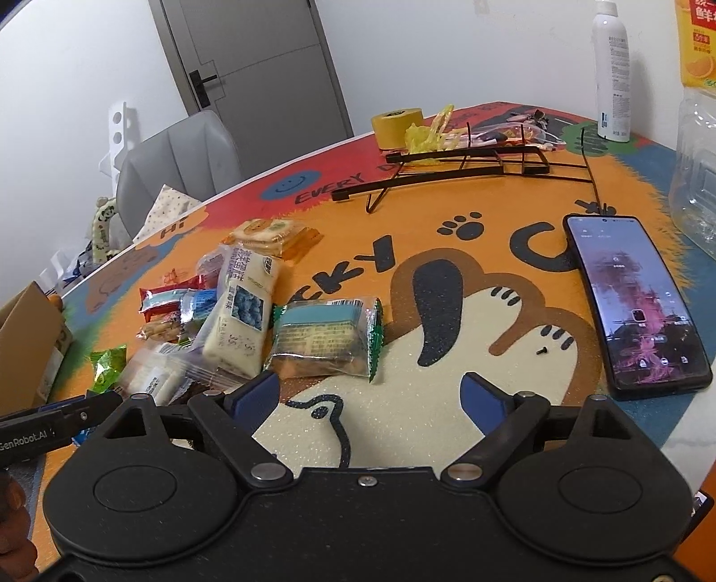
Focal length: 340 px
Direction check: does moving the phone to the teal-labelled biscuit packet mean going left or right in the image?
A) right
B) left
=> B
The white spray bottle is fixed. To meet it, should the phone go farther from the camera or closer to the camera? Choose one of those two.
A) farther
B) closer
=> A
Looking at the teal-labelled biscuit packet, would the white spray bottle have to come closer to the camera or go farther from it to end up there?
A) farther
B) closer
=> B
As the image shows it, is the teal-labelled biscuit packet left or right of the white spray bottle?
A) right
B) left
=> B
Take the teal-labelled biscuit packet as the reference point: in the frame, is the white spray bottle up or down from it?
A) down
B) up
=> B
